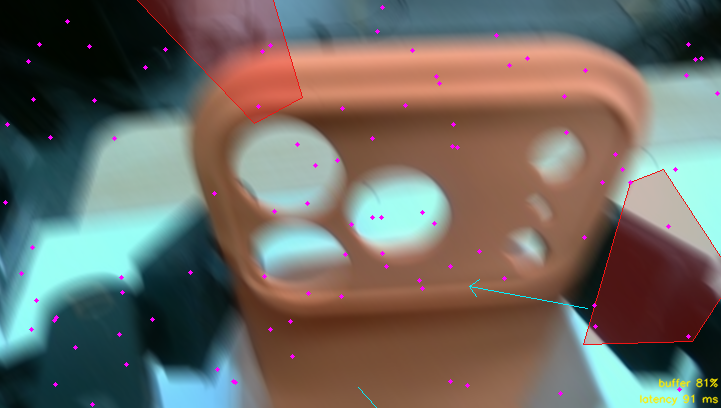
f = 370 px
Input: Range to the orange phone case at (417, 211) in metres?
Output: 0.232 m
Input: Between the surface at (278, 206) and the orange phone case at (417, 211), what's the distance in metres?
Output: 0.087 m
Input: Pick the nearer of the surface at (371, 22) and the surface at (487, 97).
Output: the surface at (487, 97)
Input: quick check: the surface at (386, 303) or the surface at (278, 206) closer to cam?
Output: the surface at (386, 303)
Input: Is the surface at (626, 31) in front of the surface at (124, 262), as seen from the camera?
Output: no
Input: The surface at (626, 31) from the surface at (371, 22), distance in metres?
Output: 1.052 m
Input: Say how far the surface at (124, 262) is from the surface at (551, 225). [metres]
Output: 0.223 m
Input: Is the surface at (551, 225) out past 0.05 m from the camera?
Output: yes
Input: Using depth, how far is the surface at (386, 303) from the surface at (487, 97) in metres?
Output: 0.048 m
